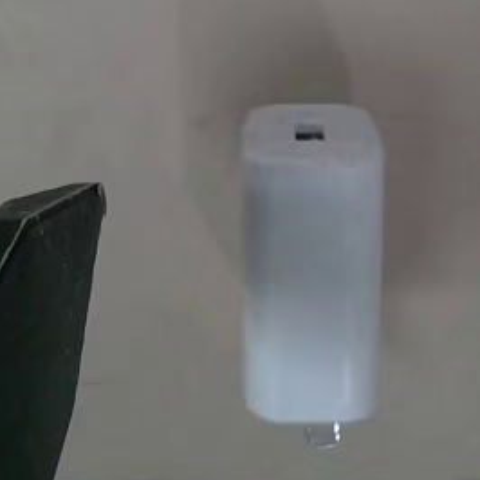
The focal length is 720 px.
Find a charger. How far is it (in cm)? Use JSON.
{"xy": [314, 266], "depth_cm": 11.5}
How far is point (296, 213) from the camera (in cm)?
11.3
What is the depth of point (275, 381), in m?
0.122
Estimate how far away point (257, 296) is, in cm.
11.9
